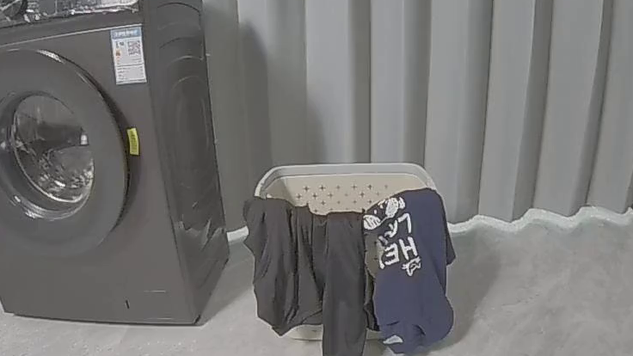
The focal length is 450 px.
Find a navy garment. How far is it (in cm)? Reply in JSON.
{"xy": [406, 225], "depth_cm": 84.9}
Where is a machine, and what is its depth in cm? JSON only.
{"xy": [74, 83], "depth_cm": 77.2}
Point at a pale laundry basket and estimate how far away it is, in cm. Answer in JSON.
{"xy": [332, 188], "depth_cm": 111.6}
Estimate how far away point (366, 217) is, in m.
0.865
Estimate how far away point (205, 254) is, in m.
1.144
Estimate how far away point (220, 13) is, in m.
1.271
